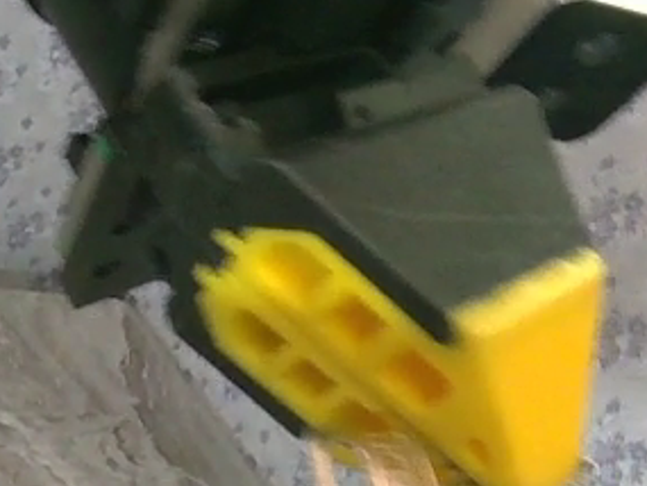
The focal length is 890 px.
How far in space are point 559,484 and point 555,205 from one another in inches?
1.75

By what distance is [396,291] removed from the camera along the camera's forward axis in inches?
4.98

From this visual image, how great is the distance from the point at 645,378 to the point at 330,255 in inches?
22.29

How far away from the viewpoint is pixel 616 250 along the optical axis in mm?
664

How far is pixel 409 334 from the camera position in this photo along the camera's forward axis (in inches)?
5.09

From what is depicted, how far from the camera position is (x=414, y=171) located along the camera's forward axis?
13.7 centimetres

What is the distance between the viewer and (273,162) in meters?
0.13

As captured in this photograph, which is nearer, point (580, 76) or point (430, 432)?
point (430, 432)

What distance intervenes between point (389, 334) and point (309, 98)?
43 mm

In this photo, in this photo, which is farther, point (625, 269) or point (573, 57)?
point (625, 269)

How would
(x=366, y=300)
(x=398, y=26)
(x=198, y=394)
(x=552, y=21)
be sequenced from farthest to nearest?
(x=198, y=394), (x=552, y=21), (x=398, y=26), (x=366, y=300)

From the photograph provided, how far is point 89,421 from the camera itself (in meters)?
0.70

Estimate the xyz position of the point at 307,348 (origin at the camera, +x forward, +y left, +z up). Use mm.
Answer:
(139, 3, -17)

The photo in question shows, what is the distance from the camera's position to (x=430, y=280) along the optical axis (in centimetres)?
12.6

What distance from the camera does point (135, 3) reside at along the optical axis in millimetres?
134

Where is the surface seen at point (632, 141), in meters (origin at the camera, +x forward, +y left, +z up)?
(0.668, -0.220, 0.072)

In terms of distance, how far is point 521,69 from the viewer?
198 mm

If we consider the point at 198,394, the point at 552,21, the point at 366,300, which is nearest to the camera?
the point at 366,300

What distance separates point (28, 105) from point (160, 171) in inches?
26.33

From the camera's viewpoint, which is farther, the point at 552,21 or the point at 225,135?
the point at 552,21

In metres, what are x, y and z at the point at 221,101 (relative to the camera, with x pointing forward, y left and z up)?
(0.136, 0.016, 0.022)

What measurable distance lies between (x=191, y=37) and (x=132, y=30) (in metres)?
0.01
